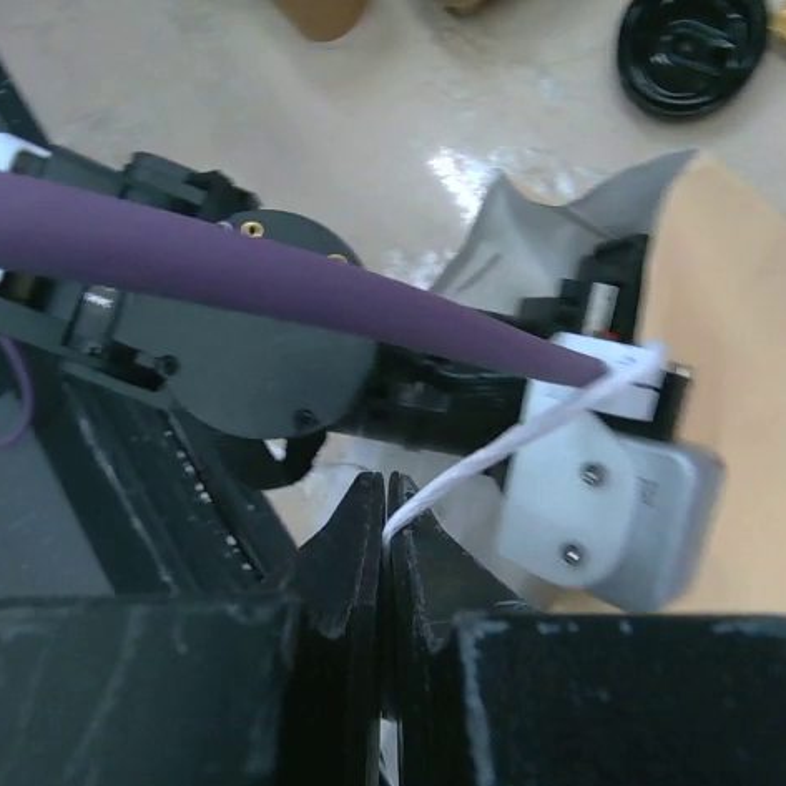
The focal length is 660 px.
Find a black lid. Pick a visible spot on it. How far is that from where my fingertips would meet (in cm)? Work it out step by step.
Where the fingertips would meet: at (387, 487), depth ≈ 14.9 cm
Black lid: at (688, 54), depth ≈ 41.7 cm
Ahead = object depth - fingertip depth = 41.7 - 14.9 = 26.8 cm
Right of the fingertips ≈ 19.2 cm
Down from the fingertips ≈ -24.7 cm
Distance = √(ahead² + right² + down²) = √(26.8² + 19.2² + (-24.7)²) = 41.2 cm
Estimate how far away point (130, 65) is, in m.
0.582
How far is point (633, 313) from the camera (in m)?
0.196
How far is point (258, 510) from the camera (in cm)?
49.9
